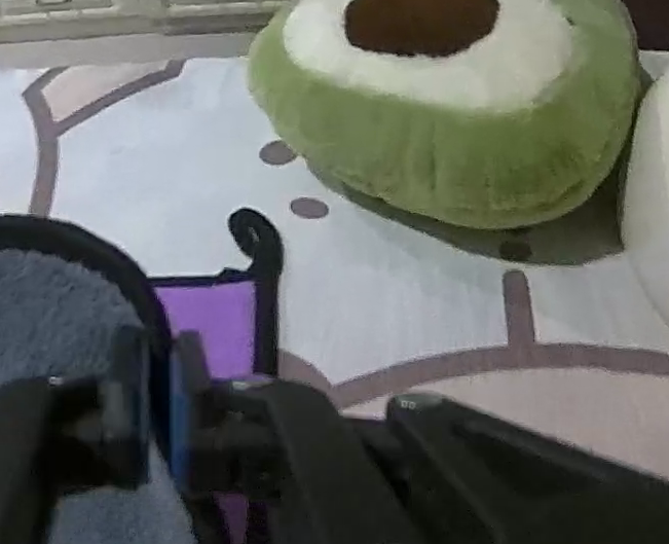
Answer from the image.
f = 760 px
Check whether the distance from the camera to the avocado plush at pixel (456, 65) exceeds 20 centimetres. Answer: yes
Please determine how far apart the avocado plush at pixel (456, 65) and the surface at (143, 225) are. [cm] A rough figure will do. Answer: ~16 centimetres
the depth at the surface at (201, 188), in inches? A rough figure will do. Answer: ~14 inches
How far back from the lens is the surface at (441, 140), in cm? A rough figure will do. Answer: ~28 centimetres
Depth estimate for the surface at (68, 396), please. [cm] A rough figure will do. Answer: ~10 centimetres
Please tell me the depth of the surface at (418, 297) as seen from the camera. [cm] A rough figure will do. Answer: ~31 centimetres
